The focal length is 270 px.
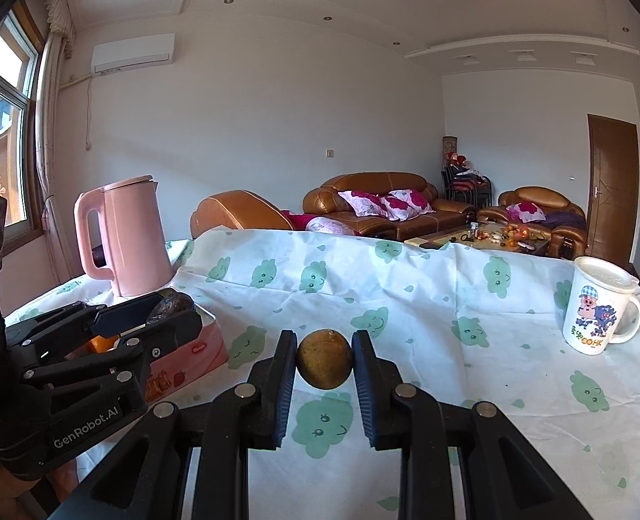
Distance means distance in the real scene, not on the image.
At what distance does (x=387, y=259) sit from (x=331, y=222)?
1.227 metres

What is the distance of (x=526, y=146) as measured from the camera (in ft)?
9.563

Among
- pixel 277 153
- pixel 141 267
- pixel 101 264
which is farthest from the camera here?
pixel 277 153

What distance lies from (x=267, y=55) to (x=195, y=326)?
10.077 feet

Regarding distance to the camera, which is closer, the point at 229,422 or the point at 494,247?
the point at 229,422

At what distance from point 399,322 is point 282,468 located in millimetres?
215

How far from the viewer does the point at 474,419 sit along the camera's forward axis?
0.185 ft

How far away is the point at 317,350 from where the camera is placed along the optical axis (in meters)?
0.104

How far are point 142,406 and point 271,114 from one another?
285.7 cm

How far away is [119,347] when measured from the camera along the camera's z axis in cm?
9.5

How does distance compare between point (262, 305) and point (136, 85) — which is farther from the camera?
point (136, 85)

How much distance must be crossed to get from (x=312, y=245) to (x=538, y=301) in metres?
0.373

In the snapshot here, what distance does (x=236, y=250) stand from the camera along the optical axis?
499 millimetres

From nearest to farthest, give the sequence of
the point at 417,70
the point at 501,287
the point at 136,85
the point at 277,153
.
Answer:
the point at 501,287 < the point at 136,85 < the point at 277,153 < the point at 417,70

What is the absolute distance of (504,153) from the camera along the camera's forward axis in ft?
10.666

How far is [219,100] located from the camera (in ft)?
6.988

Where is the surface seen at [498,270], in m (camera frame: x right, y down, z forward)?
(0.259, 0.013, 0.331)

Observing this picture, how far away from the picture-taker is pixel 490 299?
12.74 inches

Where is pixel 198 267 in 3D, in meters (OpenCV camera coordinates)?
(-0.244, 0.014, 0.507)

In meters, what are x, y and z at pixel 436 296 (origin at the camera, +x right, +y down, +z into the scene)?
(0.163, 0.050, 0.352)

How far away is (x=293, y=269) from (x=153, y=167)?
2.248 metres

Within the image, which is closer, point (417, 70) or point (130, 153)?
point (130, 153)

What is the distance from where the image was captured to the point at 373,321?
1.068 feet
